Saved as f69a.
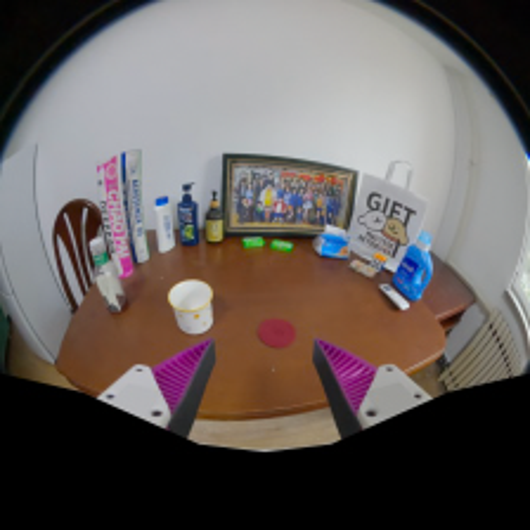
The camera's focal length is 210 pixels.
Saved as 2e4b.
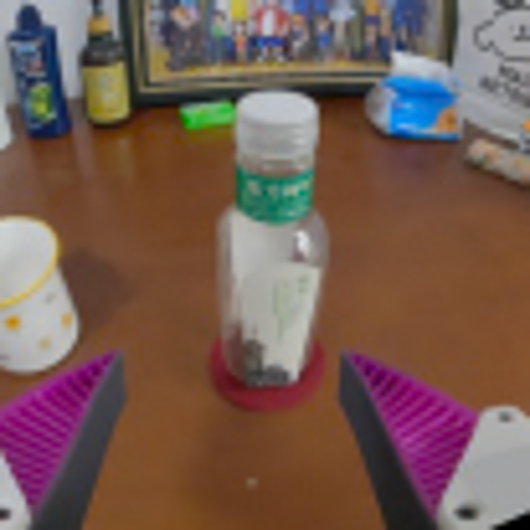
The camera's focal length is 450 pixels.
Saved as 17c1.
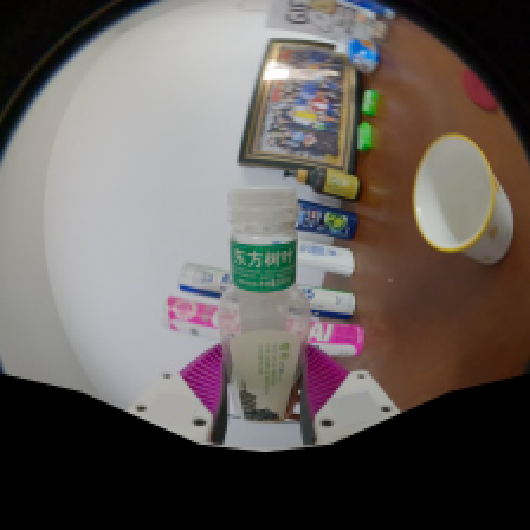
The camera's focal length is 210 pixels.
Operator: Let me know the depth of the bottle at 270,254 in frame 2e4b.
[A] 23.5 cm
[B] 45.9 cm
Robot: A
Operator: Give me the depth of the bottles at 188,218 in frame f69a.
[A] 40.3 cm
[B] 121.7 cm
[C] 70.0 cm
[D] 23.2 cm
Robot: C
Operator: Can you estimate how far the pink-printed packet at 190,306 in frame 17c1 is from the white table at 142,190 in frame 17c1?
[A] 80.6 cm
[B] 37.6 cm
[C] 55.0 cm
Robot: C
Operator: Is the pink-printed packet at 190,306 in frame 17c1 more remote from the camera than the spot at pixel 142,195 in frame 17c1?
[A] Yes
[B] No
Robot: B
